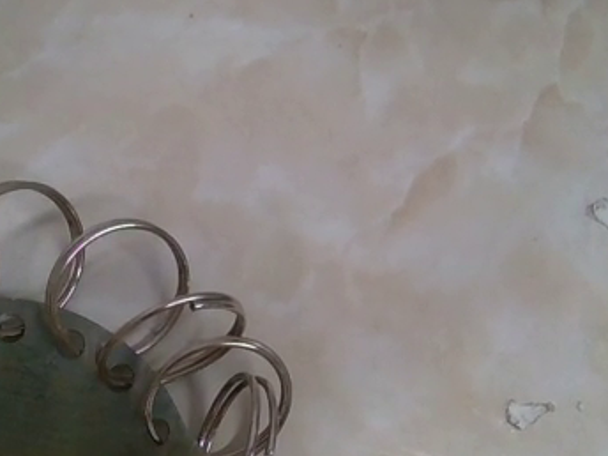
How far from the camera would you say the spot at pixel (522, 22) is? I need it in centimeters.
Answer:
Approximately 16.6 cm
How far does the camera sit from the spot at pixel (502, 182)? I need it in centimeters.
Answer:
Approximately 15.0 cm
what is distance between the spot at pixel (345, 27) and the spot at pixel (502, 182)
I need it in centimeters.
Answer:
Approximately 4.5 cm
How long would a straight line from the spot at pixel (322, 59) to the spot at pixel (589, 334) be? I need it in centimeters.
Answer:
Approximately 7.8 cm
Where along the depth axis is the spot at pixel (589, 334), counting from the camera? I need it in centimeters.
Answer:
Approximately 15.0 cm
